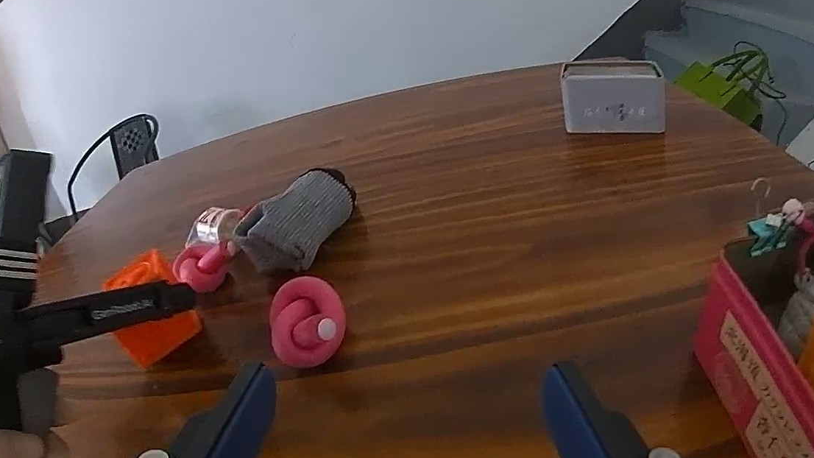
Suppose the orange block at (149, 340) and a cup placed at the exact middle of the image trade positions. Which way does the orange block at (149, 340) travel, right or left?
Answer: right
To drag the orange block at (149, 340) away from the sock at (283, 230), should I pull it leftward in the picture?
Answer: yes
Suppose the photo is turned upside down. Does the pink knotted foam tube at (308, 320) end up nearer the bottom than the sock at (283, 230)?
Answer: no
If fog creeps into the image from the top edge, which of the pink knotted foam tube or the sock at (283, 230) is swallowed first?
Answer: the sock
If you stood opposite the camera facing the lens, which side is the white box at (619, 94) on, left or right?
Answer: left
